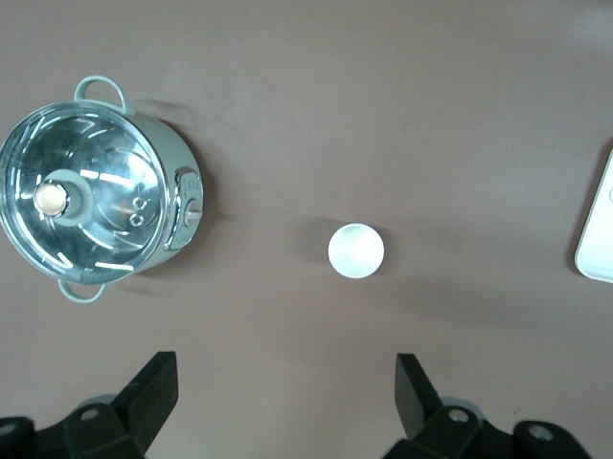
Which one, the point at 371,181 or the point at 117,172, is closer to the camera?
the point at 117,172

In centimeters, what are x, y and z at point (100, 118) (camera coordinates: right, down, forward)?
(-27.1, -15.0, 47.6)

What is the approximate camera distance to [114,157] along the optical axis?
517mm

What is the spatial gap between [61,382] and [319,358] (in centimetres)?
48.5

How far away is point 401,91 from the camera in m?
0.56

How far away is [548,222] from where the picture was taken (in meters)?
0.57

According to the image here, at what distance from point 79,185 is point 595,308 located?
769 millimetres

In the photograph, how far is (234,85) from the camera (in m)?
0.58

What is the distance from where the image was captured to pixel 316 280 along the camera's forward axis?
0.62 meters

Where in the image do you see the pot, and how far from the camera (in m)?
(91,191), 0.458 m

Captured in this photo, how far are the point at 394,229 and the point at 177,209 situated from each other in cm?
32.7

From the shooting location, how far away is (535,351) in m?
0.60

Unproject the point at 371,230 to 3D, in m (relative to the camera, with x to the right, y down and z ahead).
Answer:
(0.086, -0.004, 0.518)

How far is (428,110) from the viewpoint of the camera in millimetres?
560

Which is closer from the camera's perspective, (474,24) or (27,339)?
(474,24)

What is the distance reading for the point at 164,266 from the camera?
63.4cm

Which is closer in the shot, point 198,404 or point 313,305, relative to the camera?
point 313,305

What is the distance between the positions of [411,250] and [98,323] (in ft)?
1.85
